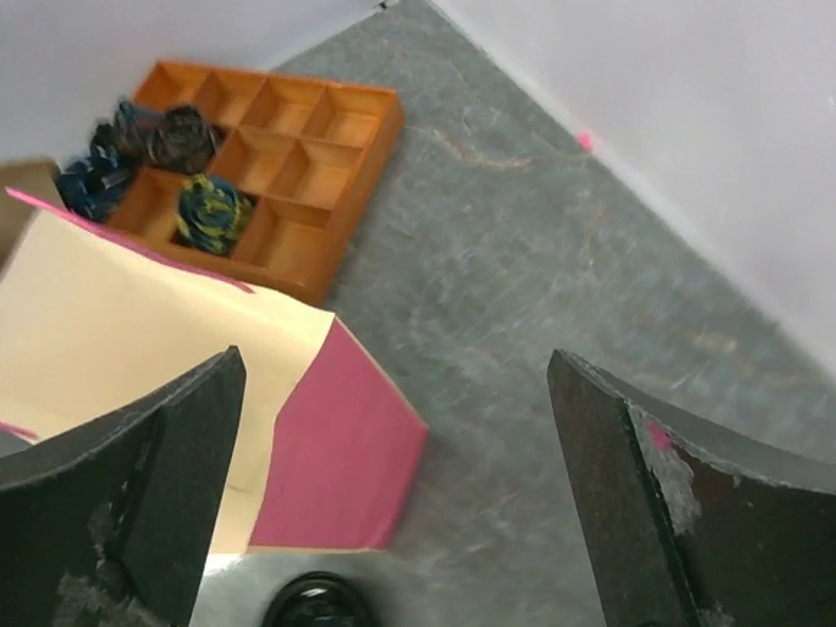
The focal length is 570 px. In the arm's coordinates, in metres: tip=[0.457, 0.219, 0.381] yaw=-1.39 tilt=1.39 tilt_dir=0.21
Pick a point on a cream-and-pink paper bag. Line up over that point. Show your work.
Cream-and-pink paper bag: pixel (90, 322)
Where the gripper would land: (478, 532)
Error right in the image ≈ -0.181 m
Error up in the image ≈ 0.078 m
Image right, in the arm's axes = (cos(yaw), sin(yaw)) = (cos(-1.39), sin(-1.39)) = (0.180, -0.984)
Image up, in the arm's axes = (-sin(yaw), cos(yaw)) = (0.984, 0.180)
Move = error right * image right + error up * image up = -0.181 * (0.180, -0.984) + 0.078 * (0.984, 0.180) = (0.044, 0.192) m
New position = tip + move = (0.457, 0.219) + (0.044, 0.192) = (0.501, 0.411) m
Length of the move = sqrt(0.044^2 + 0.192^2) = 0.197 m
Lined up before moving (within 0.02 m)? 0.197 >= 0.02, so no
